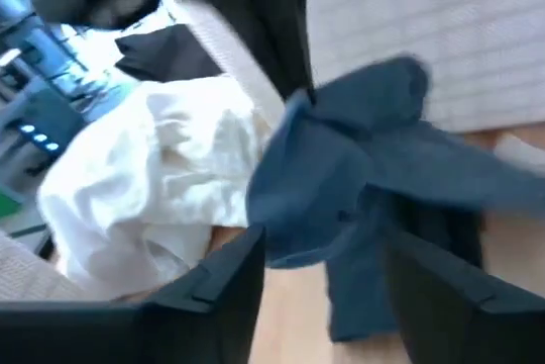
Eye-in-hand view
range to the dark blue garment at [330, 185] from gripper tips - 3 centimetres
